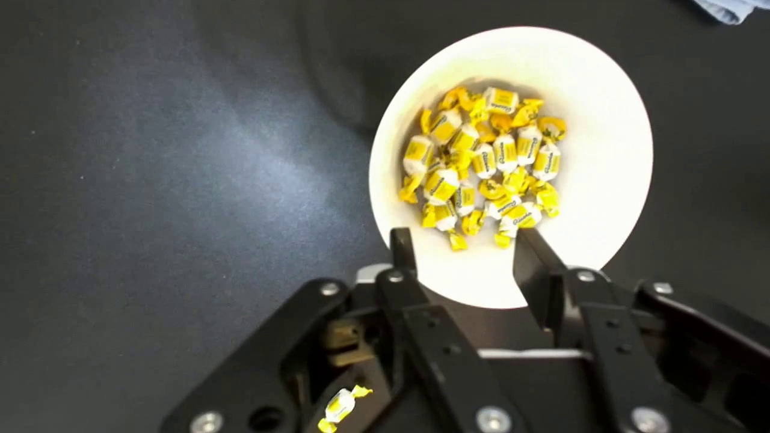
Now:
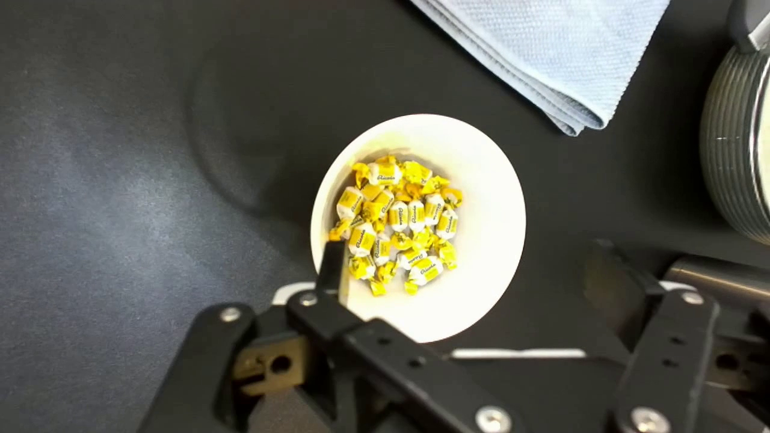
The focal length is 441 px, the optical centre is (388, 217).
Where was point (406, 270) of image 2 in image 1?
[496, 220]
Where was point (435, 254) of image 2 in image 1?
[532, 199]
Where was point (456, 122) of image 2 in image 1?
[550, 32]
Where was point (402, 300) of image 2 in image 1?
[491, 254]
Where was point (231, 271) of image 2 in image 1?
[305, 228]
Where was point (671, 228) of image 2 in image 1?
out of view
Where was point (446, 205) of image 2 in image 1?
[545, 139]
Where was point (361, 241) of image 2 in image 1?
[436, 189]
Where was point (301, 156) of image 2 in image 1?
[365, 96]
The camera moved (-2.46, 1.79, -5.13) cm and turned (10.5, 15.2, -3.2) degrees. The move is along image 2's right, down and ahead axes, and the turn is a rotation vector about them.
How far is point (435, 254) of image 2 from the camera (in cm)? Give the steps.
In image 1: (532, 199)
Lens distortion: small
Without the rotation = (532, 199) rotated by (-10.5, -15.2, 3.2) degrees = (409, 284)
Parallax in y = 284 − 254 = 30 px
Pixels from centre = 284 − 217 = 67 px
Depth = (focal length × move down − pixels from centre × move ahead) / parallax = (441 × 1.79 − 67 × (-5.13)) / 30 = (789.39 − (-343.71)) / 30 = 1133.1 / 30 = 37.8 cm
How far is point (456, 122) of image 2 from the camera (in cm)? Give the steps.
In image 1: (550, 32)
Lens distortion: small
Without the rotation = (550, 32) rotated by (-10.5, -15.2, 3.2) degrees = (428, 134)
Parallax in x = 428 − 456 = -28 px
Pixels from centre = 428 − 388 = 40 px
Depth = (focal length × move right − pixels from centre × move ahead) / parallax = (441 × (-2.46) − 40 × (-5.13)) / (-28) = (-1084.86 − (-205.2)) / (-28) = -879.66 / (-28) = 31.4 cm
